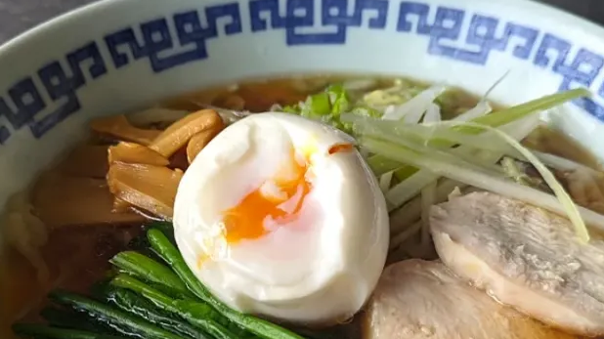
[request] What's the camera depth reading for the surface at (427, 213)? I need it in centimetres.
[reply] 29.7
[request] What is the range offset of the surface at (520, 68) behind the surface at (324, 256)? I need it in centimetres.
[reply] 6.7
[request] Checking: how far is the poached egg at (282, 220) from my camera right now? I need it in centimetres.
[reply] 25.8
